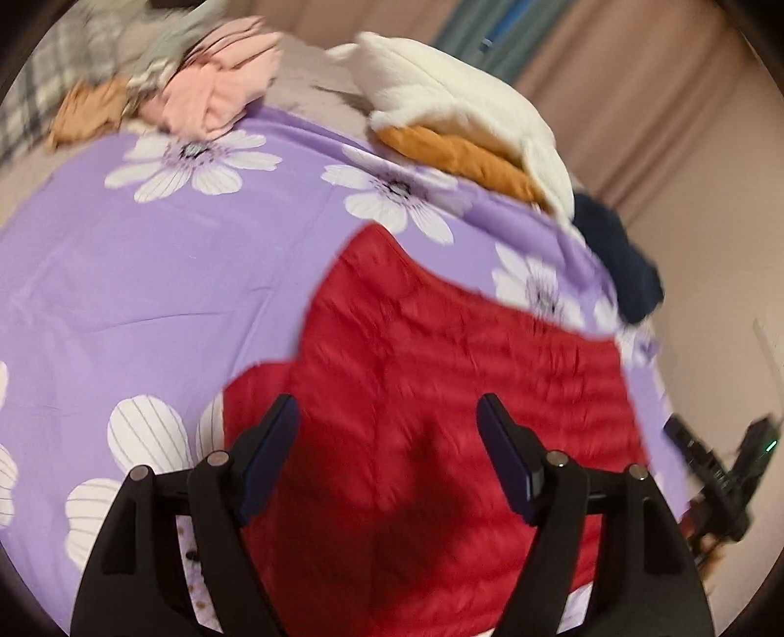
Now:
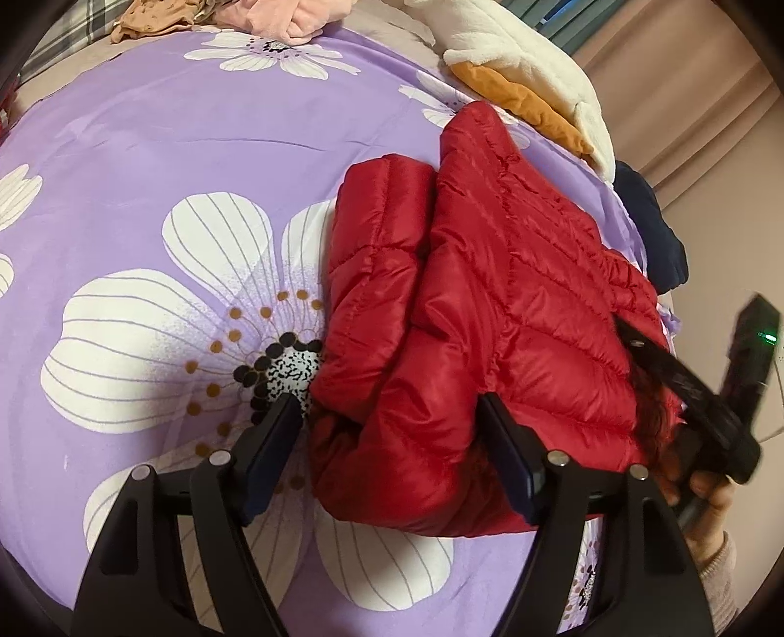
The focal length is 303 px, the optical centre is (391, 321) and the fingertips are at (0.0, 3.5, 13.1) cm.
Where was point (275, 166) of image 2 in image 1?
[181, 351]
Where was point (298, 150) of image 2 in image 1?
[200, 321]
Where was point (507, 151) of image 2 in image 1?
[402, 284]
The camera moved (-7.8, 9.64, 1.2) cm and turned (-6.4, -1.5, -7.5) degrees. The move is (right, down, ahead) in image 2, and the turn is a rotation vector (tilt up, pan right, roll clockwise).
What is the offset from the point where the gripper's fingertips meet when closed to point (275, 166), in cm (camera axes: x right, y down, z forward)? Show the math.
Match in image 1: (181, 351)
Lens distortion: too large to triangulate
Estimated depth ≈ 19.4 cm
Right of the camera ≈ -8.7 cm
Down from the camera ≈ -11.6 cm
Offset = (right, down, depth) - fingertips = (-8.7, -11.6, 19.4) - (0.0, 3.5, 13.1) = (-8.7, -15.1, 6.3) cm
Is that point where the fingertips would close? no
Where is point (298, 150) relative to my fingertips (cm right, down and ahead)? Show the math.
Match in image 1: (200, 321)
Lens distortion: too large to triangulate
Estimated depth ≈ 21.5 cm
Right of the camera ≈ -7.8 cm
Down from the camera ≈ -14.3 cm
Offset = (right, down, depth) - fingertips = (-7.8, -14.3, 21.5) - (0.0, 3.5, 13.1) = (-7.8, -17.8, 8.4) cm
Is that point where the fingertips would close? no
